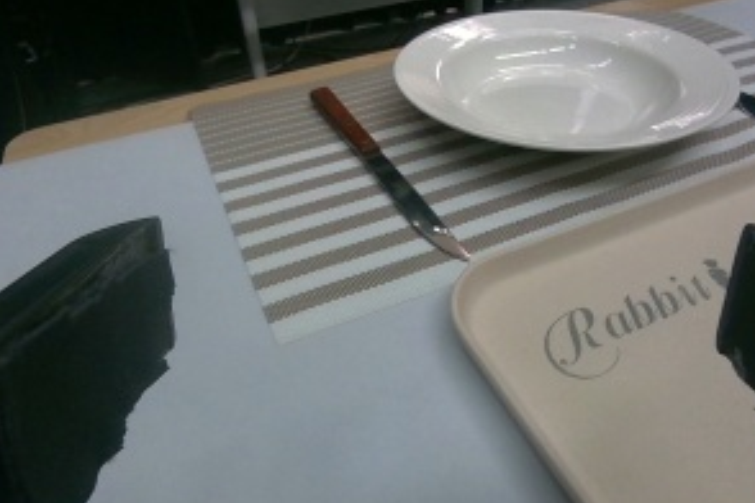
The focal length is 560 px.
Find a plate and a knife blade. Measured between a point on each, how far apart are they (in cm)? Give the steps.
Plate: at (550, 80), depth ≈ 40.8 cm
Knife blade: at (425, 221), depth ≈ 29.5 cm
Gap in the image plane ≈ 14.3 cm
Depth gap = 40.8 − 29.5 = 11.3 cm
Total distance = √(gap in the image plane² + depth gap²) = √(14.3² + 11.3²) = 18.2 cm
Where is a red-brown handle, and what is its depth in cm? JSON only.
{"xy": [322, 98], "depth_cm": 40.0}
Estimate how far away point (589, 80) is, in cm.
40.4
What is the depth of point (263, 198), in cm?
32.2
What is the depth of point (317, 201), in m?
0.317
